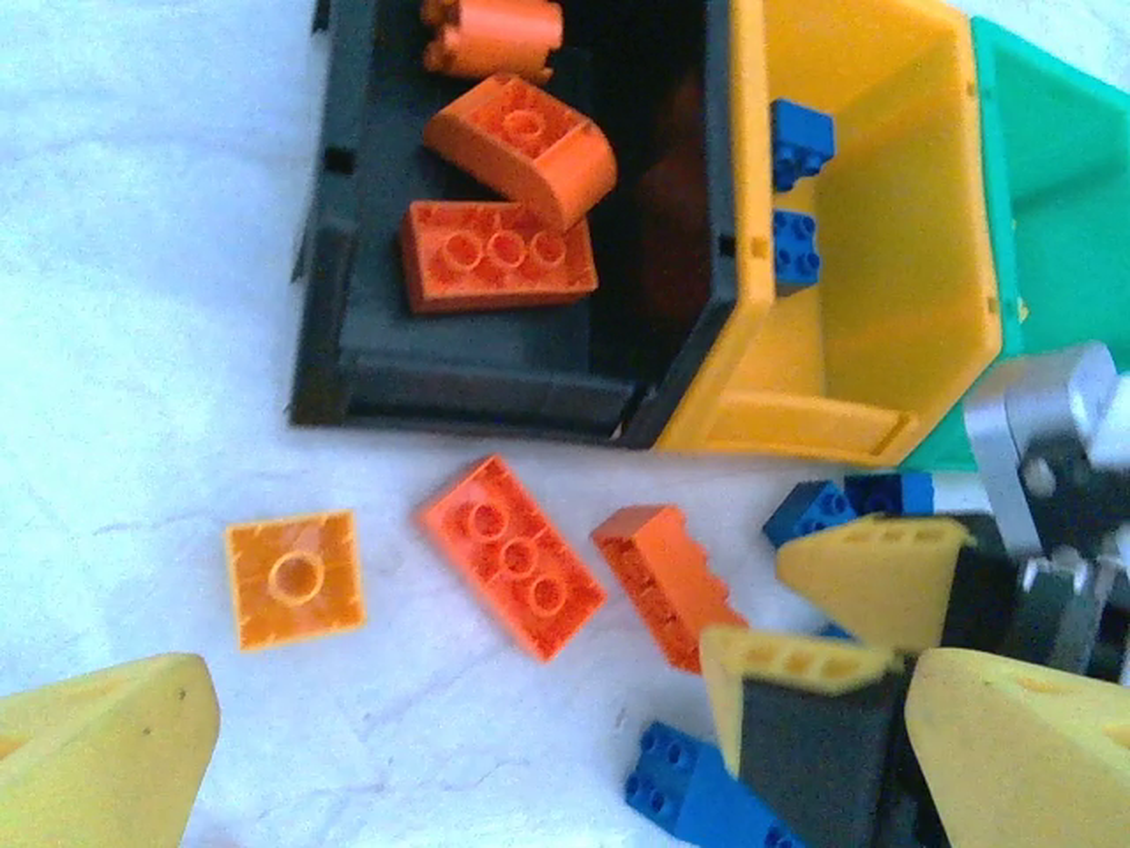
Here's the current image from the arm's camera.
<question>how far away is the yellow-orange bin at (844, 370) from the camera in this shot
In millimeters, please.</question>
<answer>roughly 308 millimeters</answer>
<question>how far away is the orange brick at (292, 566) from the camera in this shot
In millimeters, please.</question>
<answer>roughly 182 millimeters</answer>
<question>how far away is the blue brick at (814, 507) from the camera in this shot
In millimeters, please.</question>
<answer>roughly 287 millimeters</answer>
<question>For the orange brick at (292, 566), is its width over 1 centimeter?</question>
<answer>yes</answer>
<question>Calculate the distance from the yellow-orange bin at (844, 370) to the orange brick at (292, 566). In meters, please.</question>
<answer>roughly 0.243 meters</answer>
